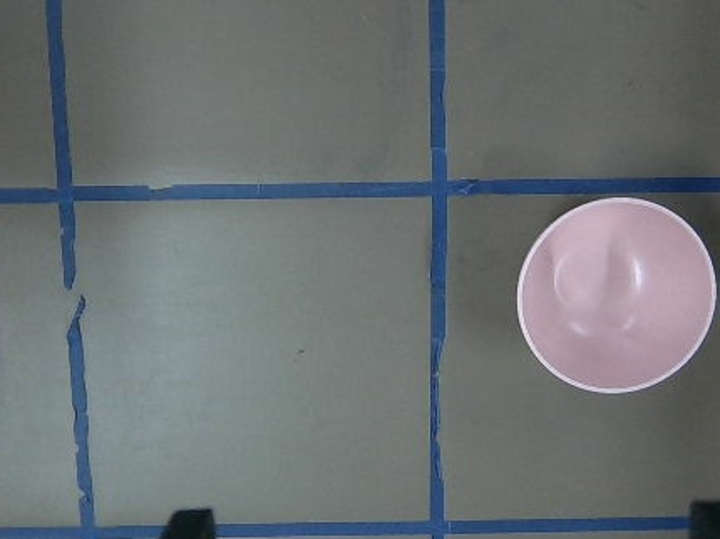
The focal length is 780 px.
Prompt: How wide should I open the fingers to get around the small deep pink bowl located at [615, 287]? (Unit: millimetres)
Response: 118mm

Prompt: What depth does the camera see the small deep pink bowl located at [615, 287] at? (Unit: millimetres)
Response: 520mm

